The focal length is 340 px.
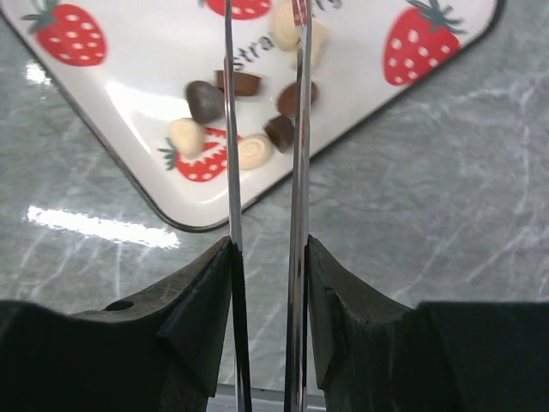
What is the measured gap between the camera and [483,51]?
306 millimetres

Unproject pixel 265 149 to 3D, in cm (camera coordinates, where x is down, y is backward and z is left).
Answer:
(-4.5, -27.9, 1.3)

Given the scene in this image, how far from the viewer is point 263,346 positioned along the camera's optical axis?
1.044 feet

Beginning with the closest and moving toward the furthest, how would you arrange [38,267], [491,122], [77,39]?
[77,39], [38,267], [491,122]

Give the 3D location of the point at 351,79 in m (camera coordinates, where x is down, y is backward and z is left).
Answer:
(-0.108, -0.293, -0.061)

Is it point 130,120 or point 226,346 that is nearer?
point 130,120

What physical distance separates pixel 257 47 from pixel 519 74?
0.244 m

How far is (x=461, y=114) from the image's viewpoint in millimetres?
311

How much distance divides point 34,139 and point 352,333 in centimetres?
31.9

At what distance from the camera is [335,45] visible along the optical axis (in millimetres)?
288

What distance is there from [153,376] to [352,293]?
0.161 ft

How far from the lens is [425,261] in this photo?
1.064ft

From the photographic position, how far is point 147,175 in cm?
27.9

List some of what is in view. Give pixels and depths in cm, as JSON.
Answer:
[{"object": "white strawberry tray", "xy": [129, 60], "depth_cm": 27.4}]

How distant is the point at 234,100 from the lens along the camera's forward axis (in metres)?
0.278

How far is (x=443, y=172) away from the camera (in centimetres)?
31.5

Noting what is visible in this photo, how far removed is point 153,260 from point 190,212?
0.057 metres
